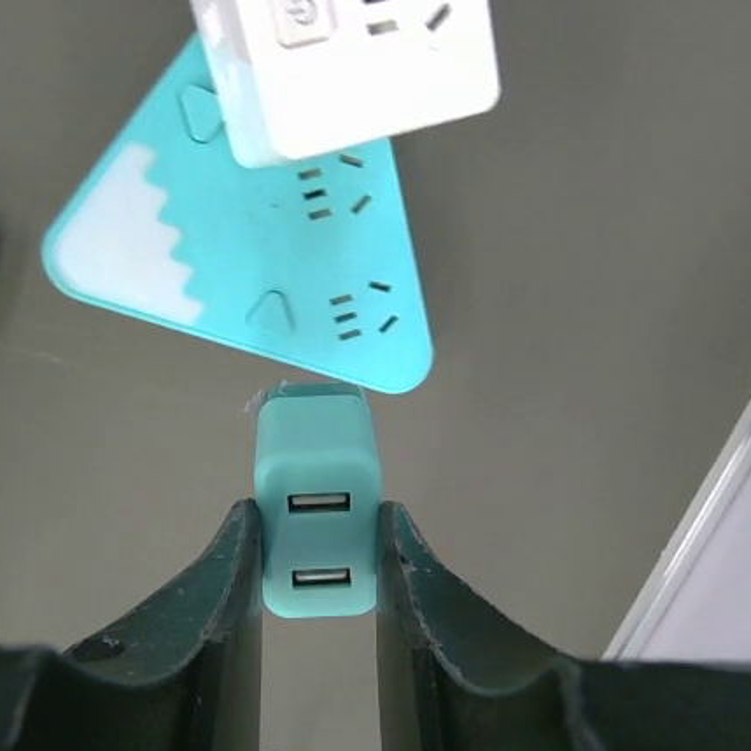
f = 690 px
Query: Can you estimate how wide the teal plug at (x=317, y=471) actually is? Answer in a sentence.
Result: Edge to edge, the teal plug at (x=317, y=471) spans 25 mm.
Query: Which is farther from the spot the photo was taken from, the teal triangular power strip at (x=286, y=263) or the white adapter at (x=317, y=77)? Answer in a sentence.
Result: Seen from the camera, of the teal triangular power strip at (x=286, y=263) and the white adapter at (x=317, y=77) the further one is the teal triangular power strip.
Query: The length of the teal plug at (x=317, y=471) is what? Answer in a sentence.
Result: Judging from the image, the teal plug at (x=317, y=471) is about 53 mm long.
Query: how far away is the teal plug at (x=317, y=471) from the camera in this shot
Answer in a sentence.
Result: Looking through the camera, the teal plug at (x=317, y=471) is about 136 mm away.
